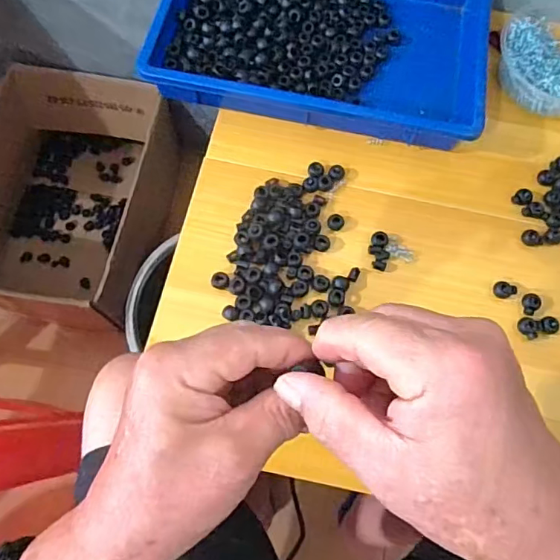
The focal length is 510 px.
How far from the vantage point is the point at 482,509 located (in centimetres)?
18.6

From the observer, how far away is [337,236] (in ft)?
1.727

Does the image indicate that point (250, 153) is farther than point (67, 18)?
No

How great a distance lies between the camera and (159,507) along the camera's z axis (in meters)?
0.213

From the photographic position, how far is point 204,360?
0.736ft

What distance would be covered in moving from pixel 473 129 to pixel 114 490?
18.14 inches

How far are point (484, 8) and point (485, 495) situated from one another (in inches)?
21.14

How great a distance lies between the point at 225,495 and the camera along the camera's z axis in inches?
8.57

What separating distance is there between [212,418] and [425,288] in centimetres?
34.4

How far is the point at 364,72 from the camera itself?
0.573 meters

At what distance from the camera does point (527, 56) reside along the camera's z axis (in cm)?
55.5

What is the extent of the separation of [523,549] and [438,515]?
3.2 centimetres

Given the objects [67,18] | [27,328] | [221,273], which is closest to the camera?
[221,273]

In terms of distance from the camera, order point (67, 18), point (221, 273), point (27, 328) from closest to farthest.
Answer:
point (221, 273) < point (67, 18) < point (27, 328)

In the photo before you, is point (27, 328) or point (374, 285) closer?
point (374, 285)

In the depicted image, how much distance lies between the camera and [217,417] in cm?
22.6

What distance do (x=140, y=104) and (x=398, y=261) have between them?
2.271ft

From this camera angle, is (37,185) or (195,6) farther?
(37,185)

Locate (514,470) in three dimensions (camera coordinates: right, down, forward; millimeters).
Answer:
(84, 68, 186)

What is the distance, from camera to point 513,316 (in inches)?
19.87

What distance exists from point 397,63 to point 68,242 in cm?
77.2

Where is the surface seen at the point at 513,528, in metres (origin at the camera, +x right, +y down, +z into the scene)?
(0.084, 0.088, 0.187)

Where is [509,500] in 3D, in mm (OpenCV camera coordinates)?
(82, 78, 186)
